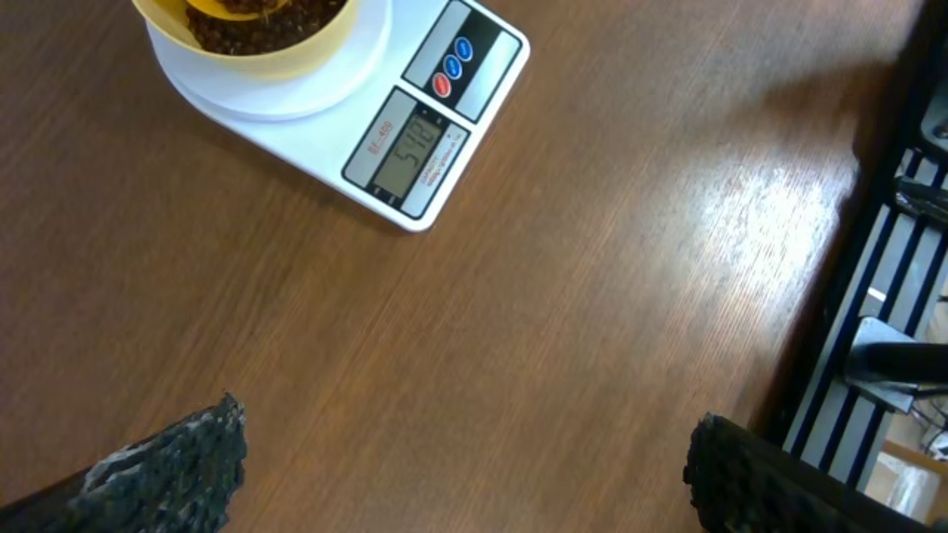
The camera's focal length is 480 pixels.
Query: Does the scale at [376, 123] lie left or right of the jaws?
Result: Left, that's it.
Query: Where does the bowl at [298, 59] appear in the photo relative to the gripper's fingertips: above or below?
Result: In the photo, the bowl at [298, 59] is above the gripper's fingertips.
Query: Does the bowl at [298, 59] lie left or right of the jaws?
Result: Left, that's it.
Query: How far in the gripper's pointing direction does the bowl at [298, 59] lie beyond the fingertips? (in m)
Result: About 0.205 m along the axis.
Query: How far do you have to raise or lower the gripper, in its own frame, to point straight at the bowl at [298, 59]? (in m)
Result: Shift 0.060 m up.
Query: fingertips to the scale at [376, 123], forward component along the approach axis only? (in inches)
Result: 9.2 in or so.
